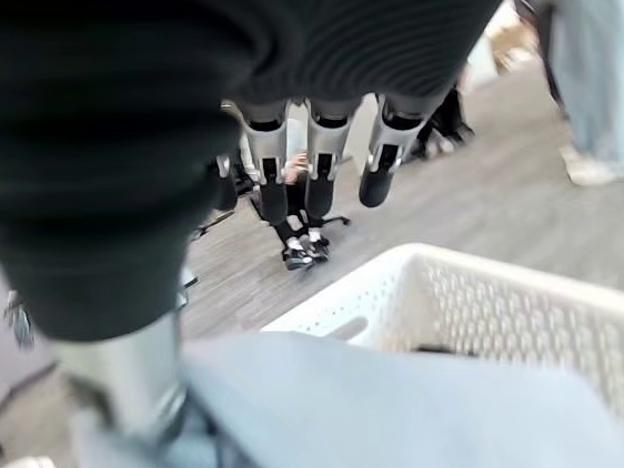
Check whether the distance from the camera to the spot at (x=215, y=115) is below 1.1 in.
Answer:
Nope
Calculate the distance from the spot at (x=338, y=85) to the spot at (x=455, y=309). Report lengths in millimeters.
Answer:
Looks like 278 mm.
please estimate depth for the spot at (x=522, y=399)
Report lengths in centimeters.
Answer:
Roughly 20 cm.
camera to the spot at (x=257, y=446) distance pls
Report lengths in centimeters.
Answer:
Around 14 cm.
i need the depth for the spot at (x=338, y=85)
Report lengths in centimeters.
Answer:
I'd say 8 cm.
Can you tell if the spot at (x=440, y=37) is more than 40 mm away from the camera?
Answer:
Yep
